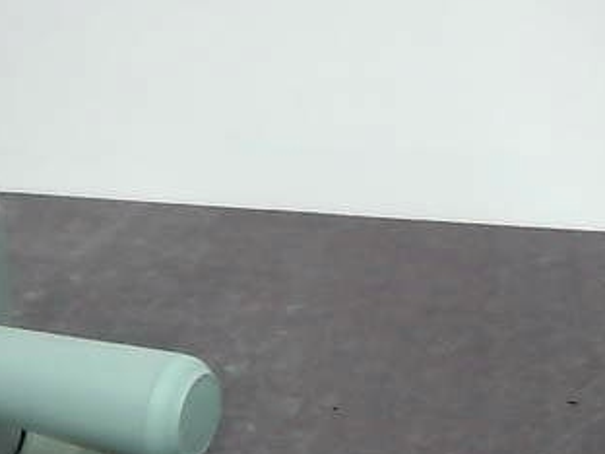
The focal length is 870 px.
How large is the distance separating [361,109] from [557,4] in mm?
169

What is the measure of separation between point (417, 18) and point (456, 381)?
324mm

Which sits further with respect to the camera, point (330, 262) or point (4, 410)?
point (330, 262)

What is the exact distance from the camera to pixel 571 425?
425 millimetres

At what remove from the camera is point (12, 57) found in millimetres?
752

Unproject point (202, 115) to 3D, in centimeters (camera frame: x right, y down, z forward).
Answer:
(-8.1, -9.1, 74.1)

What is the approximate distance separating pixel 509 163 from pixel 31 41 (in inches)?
15.63

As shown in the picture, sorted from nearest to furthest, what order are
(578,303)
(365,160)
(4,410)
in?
(4,410) → (578,303) → (365,160)

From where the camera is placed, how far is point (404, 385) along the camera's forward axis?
46.5cm

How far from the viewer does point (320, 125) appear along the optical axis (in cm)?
72.5

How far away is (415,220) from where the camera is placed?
2.387 ft

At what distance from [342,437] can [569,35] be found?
0.396m

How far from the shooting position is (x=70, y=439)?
0.822 ft

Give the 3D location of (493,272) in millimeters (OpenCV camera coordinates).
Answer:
(137, 32, 620)

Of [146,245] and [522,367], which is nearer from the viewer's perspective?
[522,367]

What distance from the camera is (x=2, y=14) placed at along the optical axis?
2.435 ft

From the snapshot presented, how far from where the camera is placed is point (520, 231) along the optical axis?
0.703m

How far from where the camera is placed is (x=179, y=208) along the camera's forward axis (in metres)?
0.748

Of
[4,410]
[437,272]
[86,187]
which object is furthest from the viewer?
[86,187]

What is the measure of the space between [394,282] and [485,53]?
0.205 m

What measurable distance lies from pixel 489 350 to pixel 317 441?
5.57 inches

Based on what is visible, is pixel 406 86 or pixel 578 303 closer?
pixel 578 303

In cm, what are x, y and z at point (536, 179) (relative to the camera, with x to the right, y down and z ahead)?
(19.0, -3.9, 70.5)
